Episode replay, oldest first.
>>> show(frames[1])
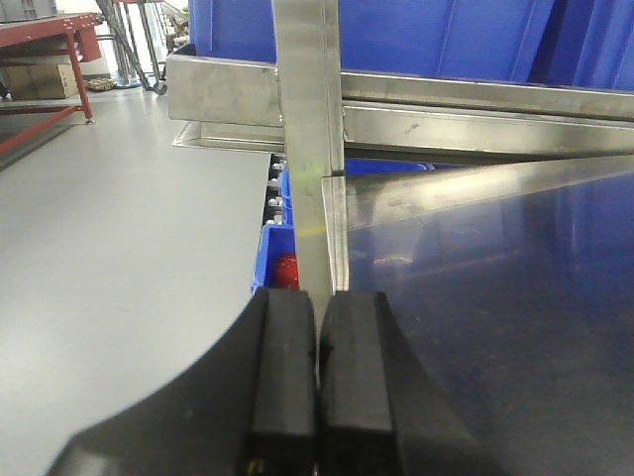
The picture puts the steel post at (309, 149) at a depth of 52.5 centimetres.
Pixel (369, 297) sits 10.9 centimetres from the camera.
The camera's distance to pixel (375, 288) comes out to 33.8 centimetres.
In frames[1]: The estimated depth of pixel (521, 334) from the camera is 29.4 centimetres.
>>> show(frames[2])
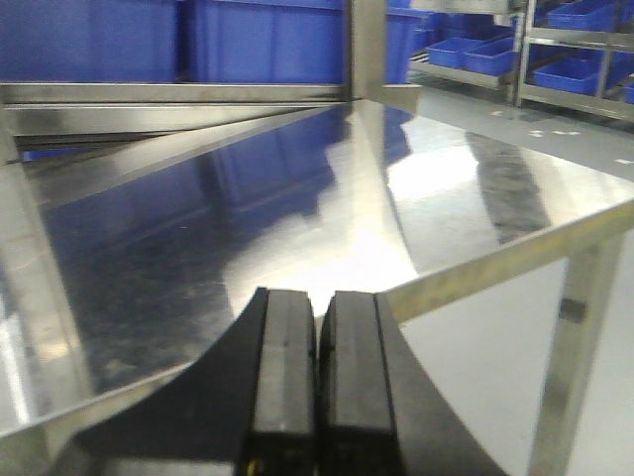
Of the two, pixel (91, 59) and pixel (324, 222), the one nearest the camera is pixel (324, 222).
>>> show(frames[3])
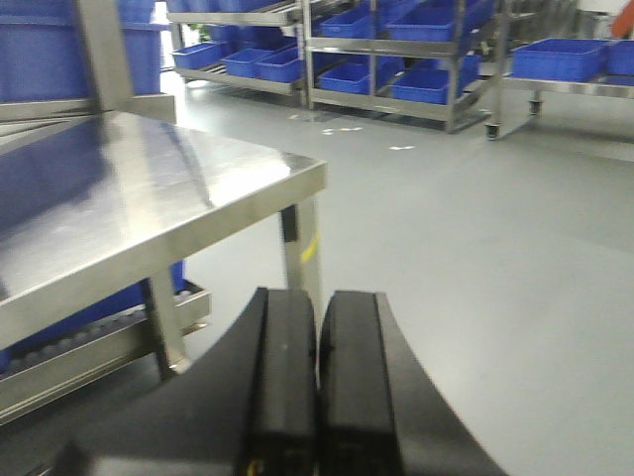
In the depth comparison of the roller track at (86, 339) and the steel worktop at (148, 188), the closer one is the steel worktop.
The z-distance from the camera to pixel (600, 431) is 112.2 centimetres.
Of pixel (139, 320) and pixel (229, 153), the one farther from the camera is pixel (139, 320).
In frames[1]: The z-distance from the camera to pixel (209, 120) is 53.9 centimetres.
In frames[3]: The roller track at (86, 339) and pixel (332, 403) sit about 110.6 centimetres from each other.
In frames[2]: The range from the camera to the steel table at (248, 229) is 42.1 centimetres.
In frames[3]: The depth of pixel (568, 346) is 138.0 centimetres.
